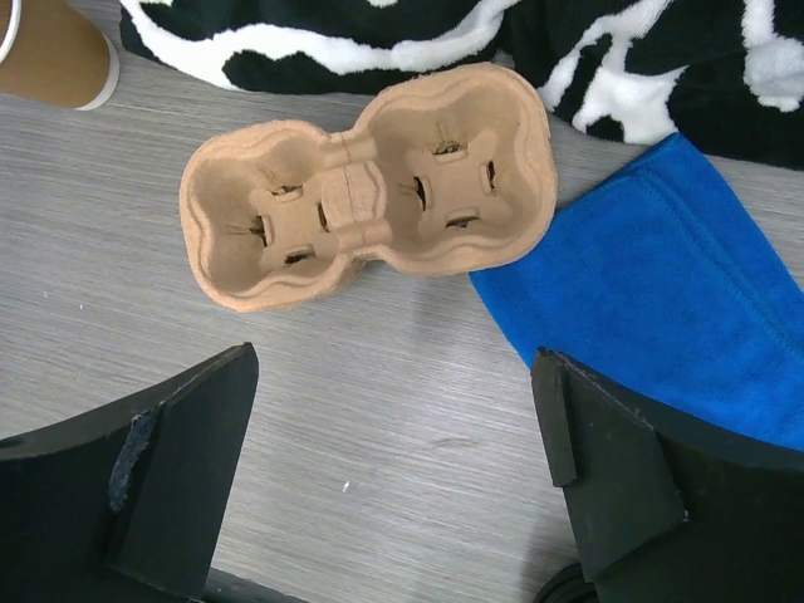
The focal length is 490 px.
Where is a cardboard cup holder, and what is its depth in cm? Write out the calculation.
Pixel: (436, 187)
Opposite edges: (182, 225), (549, 152)
Apparent size = √((549 − 182)² + (225 − 152)²) = 374 px
Actual size ≈ 21.3 cm
Depth = focal length × actual size ÷ apparent size = 490 × 21.3 ÷ 374 = 27.9 cm
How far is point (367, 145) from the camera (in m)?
0.275
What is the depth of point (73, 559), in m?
0.071
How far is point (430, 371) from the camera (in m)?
0.336
